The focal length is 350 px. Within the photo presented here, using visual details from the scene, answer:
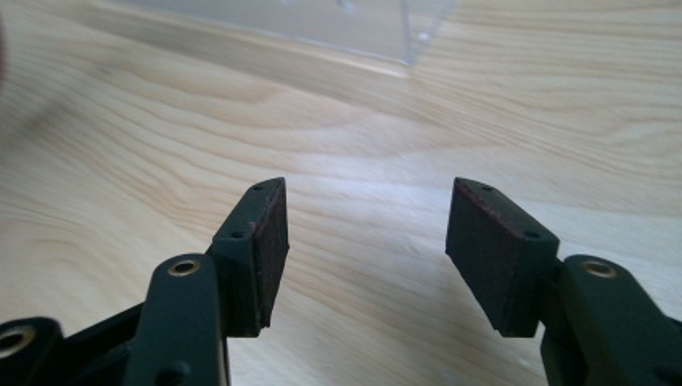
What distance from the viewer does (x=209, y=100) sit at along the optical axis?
195 mm

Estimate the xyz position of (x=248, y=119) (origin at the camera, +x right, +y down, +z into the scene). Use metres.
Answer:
(-0.047, -0.038, 0.181)

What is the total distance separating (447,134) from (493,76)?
0.037 metres

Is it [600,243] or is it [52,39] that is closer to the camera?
[600,243]

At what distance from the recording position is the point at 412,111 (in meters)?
0.158

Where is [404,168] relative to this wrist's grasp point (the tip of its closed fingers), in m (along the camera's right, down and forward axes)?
(0.018, -0.017, 0.034)

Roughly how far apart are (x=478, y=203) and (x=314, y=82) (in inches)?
4.76

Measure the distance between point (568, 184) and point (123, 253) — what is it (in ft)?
0.628

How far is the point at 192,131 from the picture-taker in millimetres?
187

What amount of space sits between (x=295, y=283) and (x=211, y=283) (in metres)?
0.075

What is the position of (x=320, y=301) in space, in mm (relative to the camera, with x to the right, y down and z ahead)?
(-7, 41, 130)

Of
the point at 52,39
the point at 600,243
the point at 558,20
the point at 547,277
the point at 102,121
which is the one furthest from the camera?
the point at 52,39

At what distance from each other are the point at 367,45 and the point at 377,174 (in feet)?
0.244

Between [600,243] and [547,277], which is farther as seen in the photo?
[600,243]

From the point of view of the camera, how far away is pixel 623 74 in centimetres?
14.2

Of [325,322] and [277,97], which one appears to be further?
[277,97]

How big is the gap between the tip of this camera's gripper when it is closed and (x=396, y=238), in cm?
2.7

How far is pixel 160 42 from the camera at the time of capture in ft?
0.767

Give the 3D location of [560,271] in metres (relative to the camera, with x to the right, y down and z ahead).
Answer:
(0.045, 0.016, 0.070)

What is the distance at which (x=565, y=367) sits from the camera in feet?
0.209

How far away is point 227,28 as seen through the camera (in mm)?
223

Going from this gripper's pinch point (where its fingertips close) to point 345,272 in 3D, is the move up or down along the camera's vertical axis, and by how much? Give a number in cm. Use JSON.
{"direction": "down", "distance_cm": 2.4}

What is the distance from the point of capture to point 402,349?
116mm

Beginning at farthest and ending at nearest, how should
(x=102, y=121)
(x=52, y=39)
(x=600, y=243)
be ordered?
(x=52, y=39)
(x=102, y=121)
(x=600, y=243)

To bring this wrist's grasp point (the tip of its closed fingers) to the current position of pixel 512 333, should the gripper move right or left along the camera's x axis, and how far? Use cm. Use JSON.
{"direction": "right", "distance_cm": 3.0}

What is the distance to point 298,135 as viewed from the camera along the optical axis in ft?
0.551

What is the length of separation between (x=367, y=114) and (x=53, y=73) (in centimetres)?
24.1
